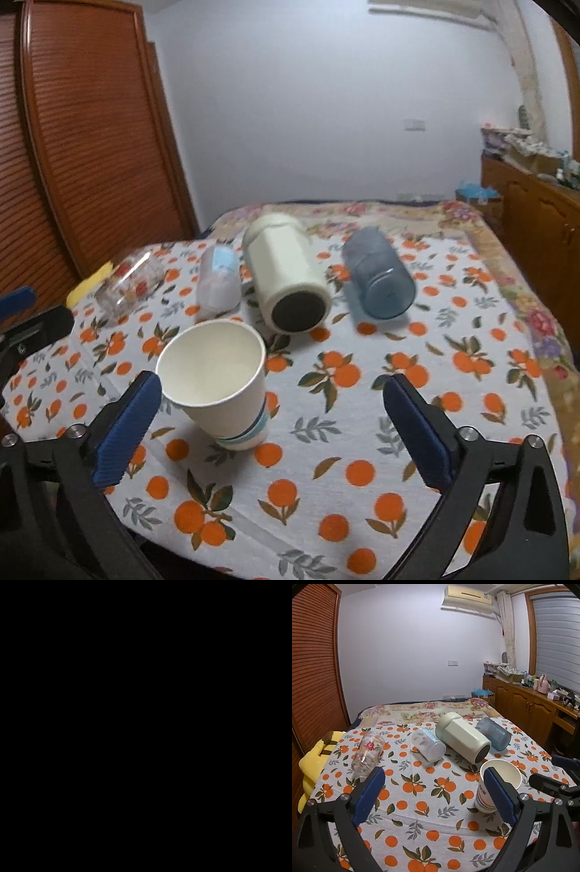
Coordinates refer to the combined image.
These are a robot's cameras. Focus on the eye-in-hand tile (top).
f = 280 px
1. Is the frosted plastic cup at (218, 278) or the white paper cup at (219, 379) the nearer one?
white paper cup
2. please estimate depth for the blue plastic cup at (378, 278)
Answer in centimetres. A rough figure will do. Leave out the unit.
26
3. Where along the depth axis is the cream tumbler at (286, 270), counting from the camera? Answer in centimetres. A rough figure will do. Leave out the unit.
26
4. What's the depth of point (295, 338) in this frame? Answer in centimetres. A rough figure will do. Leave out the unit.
28
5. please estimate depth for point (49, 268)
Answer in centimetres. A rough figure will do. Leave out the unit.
64
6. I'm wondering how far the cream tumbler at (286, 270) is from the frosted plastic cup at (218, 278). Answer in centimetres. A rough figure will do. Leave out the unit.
9
